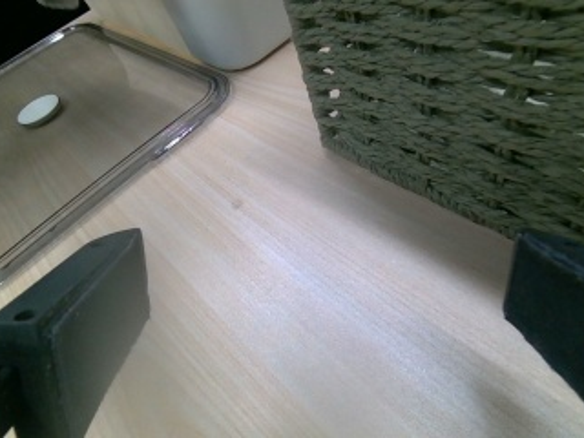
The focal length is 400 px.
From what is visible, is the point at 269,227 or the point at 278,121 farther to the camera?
the point at 278,121

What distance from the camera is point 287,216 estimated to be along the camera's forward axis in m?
0.18

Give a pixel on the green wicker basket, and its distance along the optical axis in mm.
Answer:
(488, 101), 113 mm

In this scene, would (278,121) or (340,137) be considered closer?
(340,137)

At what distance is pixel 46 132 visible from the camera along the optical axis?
297mm

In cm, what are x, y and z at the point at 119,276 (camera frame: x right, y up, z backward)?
(-3.4, -1.1, -7.8)

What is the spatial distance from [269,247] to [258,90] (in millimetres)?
124

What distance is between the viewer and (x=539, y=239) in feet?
0.27

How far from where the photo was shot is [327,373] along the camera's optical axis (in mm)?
134

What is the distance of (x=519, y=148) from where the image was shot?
0.382ft

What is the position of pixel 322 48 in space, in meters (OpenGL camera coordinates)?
(0.012, 0.067, -0.155)

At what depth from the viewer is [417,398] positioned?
0.399 feet

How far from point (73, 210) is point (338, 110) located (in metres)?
0.16

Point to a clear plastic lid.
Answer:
(41, 156)

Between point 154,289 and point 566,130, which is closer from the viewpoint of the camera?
point 566,130

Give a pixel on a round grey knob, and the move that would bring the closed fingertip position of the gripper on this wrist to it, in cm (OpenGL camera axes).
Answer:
(39, 110), offset (-21.0, 9.3, -20.0)

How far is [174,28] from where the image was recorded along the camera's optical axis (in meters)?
0.28

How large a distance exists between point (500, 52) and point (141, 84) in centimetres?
26.7

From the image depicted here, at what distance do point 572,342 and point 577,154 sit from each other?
0.06 m

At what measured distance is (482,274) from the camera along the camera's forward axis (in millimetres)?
139
